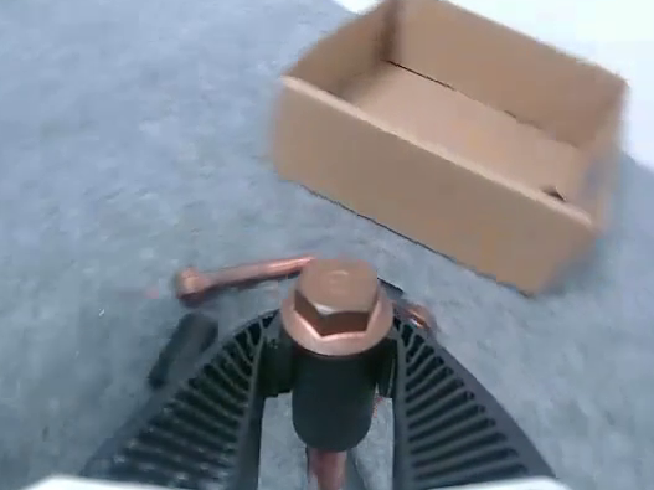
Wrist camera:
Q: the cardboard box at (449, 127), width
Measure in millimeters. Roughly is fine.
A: roughly 190 mm
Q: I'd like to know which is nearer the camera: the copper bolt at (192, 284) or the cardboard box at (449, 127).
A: the copper bolt
